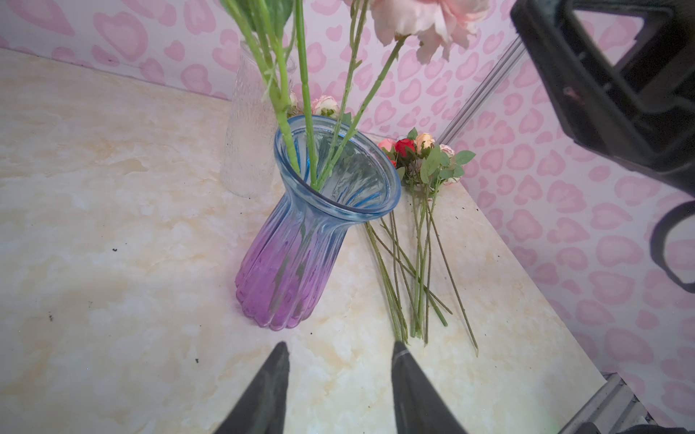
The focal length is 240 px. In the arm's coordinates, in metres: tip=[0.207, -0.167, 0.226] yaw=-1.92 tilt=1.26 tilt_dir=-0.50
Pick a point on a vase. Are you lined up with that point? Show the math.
Vase: at (288, 261)
Spot straight below the gripper: (241, 424)
Gap right in the image: about -0.004 m
Gap up in the image: about 0.099 m
Image right, in the arm's axes = (cos(yaw), sin(yaw)) = (cos(-1.92), sin(-1.92)) = (-0.342, -0.940)
Image up, in the arm's axes = (-sin(yaw), cos(yaw)) = (0.940, -0.342)
Move = gap right * image right + gap up * image up = -0.004 * (-0.342, -0.940) + 0.099 * (0.940, -0.342) = (0.094, -0.030) m
Goal = tip + move = (0.207, -0.167) + (0.094, -0.030) = (0.301, -0.197) m
Distance to move = sqrt(0.094^2 + (-0.030)^2) = 0.099 m
Lined up (within 0.02 m)? 0.099 >= 0.02, so no
